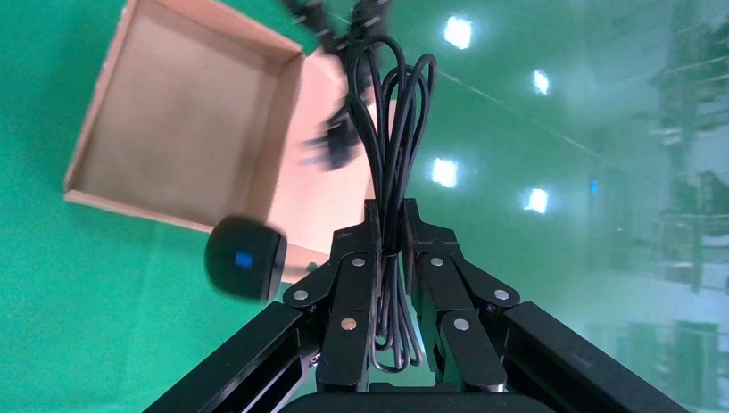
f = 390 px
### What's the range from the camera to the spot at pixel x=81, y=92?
Estimated at 0.340 metres.

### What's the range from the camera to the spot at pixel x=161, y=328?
Estimated at 0.362 metres.

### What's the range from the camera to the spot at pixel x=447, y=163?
Estimated at 0.591 metres.

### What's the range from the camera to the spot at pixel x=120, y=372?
Estimated at 0.341 metres.

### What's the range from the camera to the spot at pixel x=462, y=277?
Estimated at 0.108 metres.

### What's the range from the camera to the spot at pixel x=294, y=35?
Estimated at 0.460 metres.

